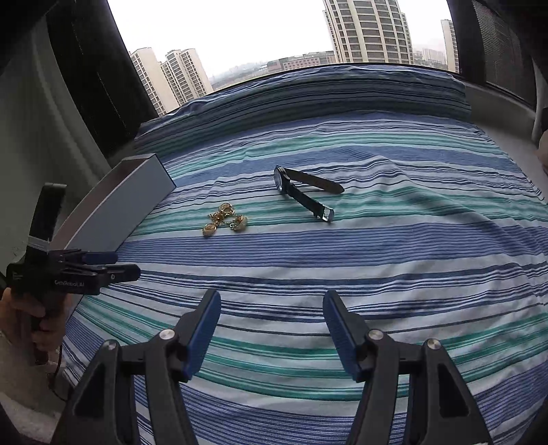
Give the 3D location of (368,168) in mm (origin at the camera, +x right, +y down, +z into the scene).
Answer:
(148, -104, 287)

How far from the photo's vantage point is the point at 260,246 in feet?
0.840

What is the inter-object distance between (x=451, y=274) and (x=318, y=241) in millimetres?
158

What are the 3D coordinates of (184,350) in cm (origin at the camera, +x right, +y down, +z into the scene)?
(-3.5, 4.6, 7.1)

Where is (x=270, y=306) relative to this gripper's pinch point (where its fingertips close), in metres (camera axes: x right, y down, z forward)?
(-0.002, 0.033, 0.073)

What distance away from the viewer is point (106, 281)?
0.481 feet

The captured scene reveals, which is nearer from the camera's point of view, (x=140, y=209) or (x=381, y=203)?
(x=381, y=203)

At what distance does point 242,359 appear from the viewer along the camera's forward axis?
0.570ft

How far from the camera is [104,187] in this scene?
0.507 metres

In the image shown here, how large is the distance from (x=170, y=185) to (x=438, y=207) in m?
0.498

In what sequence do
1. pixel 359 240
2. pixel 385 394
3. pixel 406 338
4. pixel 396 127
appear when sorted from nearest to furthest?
pixel 385 394 → pixel 406 338 → pixel 359 240 → pixel 396 127

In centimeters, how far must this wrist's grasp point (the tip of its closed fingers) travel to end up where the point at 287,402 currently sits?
10.5

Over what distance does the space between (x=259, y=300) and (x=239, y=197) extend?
0.594 ft

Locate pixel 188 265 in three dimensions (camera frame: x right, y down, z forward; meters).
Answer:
(-0.114, 0.039, 0.272)

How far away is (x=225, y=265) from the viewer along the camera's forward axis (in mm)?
253

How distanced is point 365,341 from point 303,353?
4.32 inches

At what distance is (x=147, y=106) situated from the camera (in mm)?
647

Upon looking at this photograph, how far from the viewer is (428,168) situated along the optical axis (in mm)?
252

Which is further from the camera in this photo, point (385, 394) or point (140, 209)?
point (140, 209)

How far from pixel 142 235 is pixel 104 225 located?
9.0 cm

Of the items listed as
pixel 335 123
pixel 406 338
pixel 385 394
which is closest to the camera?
pixel 385 394

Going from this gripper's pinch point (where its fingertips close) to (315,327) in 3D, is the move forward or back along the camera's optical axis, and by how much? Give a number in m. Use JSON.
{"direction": "forward", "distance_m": 0.047}

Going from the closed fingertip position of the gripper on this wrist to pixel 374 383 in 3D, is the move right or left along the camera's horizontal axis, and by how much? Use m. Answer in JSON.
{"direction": "right", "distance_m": 0.033}

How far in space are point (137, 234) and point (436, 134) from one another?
2.180 ft

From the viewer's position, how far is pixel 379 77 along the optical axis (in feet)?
1.214

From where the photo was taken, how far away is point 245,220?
285 mm

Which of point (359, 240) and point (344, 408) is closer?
point (344, 408)
